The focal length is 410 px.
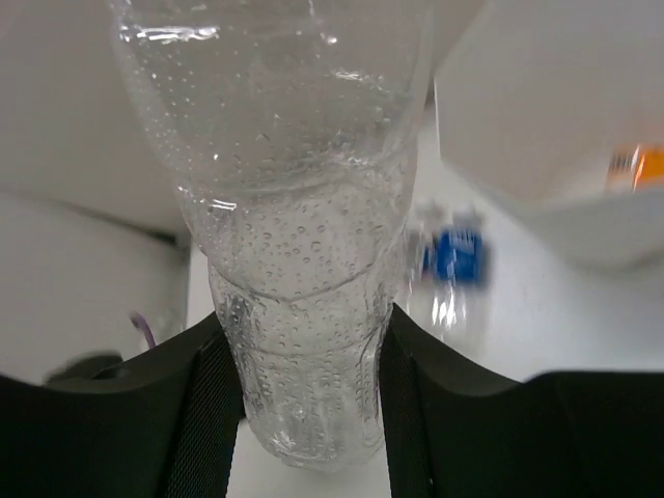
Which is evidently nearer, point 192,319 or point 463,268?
point 463,268

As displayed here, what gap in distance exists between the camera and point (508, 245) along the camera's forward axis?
55.9 cm

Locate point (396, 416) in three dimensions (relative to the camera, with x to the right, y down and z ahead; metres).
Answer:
(0.016, 0.039, 0.098)

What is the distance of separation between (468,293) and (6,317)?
2.765 ft

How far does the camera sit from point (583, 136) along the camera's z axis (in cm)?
44.7

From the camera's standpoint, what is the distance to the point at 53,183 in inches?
33.90

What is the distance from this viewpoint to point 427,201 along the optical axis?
65.3cm

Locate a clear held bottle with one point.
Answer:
(302, 259)

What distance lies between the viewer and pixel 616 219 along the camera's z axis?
34.1 centimetres

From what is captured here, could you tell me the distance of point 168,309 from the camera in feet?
3.479

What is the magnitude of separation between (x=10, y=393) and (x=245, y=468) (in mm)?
820

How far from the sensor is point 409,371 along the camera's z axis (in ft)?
0.282

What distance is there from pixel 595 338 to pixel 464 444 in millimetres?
516

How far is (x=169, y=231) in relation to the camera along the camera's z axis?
43.95 inches

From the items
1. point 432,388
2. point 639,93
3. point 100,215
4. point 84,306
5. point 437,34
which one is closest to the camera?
point 432,388

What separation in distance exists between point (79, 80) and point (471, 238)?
2.094 feet

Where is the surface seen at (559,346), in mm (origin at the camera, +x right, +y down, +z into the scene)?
(278, 111, 493)

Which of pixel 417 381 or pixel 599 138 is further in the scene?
pixel 599 138
